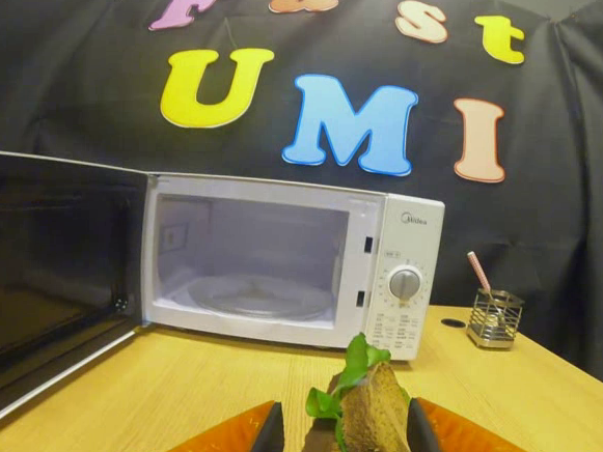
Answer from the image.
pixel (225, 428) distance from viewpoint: 108 mm.
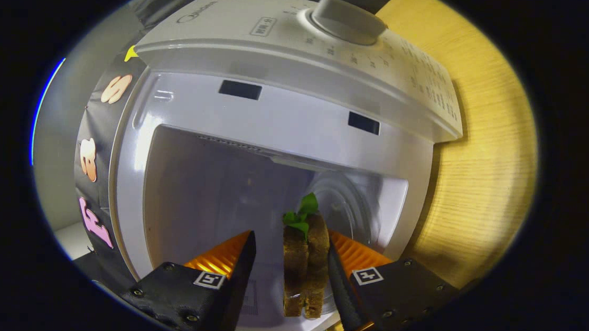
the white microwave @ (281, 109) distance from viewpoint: 89 mm.
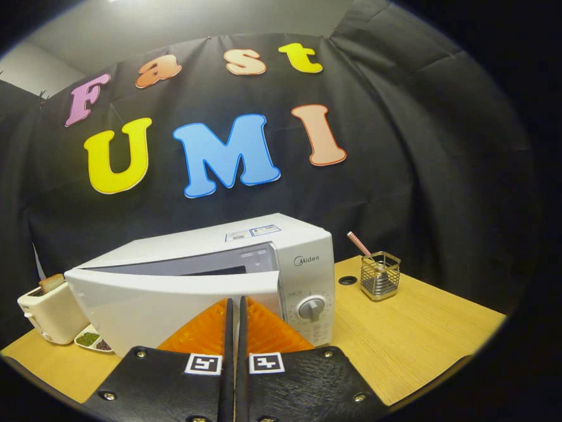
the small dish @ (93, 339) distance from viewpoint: 236 mm.
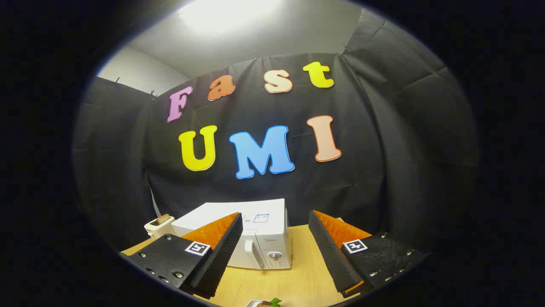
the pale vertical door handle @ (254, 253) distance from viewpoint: 293 mm.
